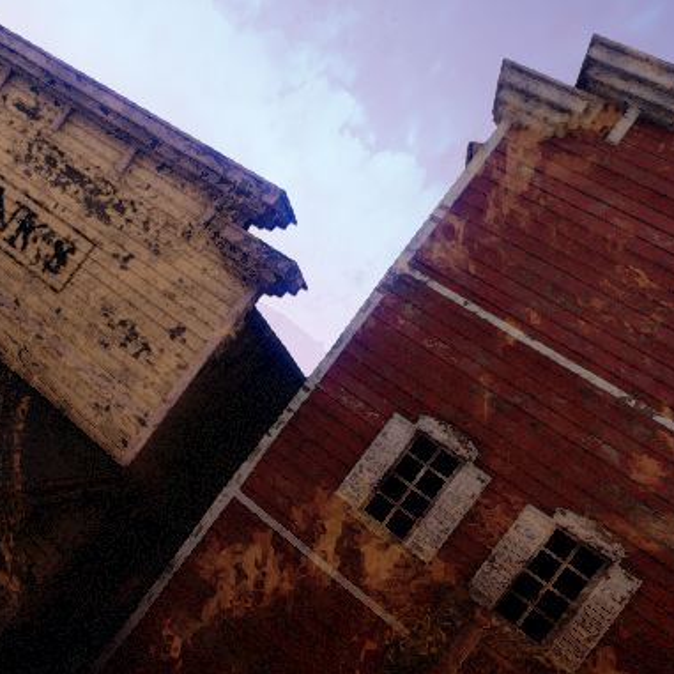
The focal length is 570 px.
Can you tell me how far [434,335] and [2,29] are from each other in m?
9.54

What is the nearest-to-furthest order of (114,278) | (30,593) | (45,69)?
(30,593)
(114,278)
(45,69)

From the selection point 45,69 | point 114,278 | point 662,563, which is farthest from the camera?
point 45,69

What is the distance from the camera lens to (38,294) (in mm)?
9111

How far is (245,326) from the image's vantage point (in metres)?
8.76

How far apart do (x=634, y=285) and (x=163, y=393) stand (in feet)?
21.5

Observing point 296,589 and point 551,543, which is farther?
point 551,543

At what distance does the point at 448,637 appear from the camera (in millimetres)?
4494

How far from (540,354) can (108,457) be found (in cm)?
620

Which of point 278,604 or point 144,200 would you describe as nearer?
point 278,604

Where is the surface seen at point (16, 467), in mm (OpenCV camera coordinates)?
(-3877, 1570, 6277)

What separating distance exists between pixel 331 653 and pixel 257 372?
501 cm

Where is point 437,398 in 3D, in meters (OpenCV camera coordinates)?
(1.31, 0.88, 7.80)

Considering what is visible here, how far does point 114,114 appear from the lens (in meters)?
9.75

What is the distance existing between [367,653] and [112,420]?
16.2 feet

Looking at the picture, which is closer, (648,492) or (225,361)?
(648,492)

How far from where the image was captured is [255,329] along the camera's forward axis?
8.64 m

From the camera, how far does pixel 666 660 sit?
6.47 m

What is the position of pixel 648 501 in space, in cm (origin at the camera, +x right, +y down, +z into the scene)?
(369, 202, 707)

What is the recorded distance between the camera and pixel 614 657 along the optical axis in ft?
21.4

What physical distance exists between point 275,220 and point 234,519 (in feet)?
15.2

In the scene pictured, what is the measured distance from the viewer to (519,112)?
8879mm

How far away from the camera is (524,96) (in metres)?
8.84
